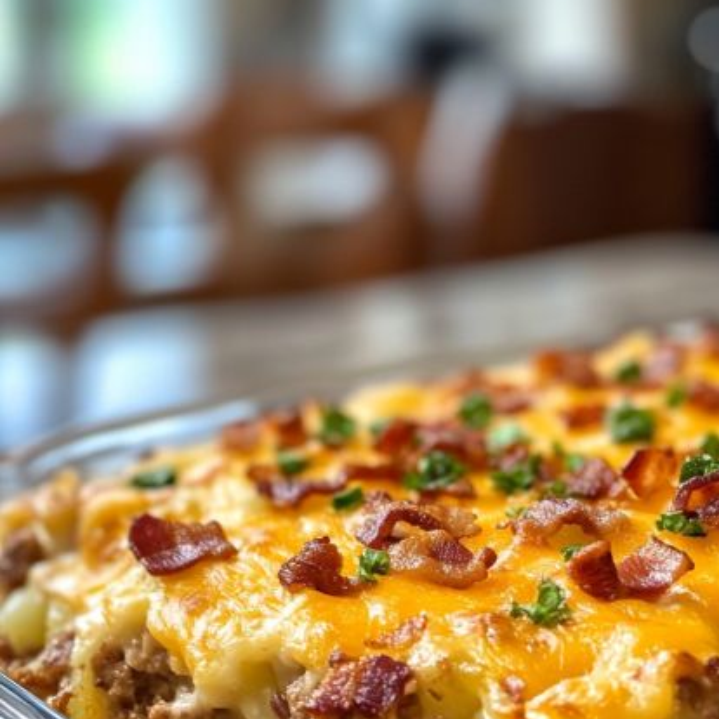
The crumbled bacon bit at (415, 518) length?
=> 25 mm.
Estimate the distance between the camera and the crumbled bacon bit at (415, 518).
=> 490 mm.
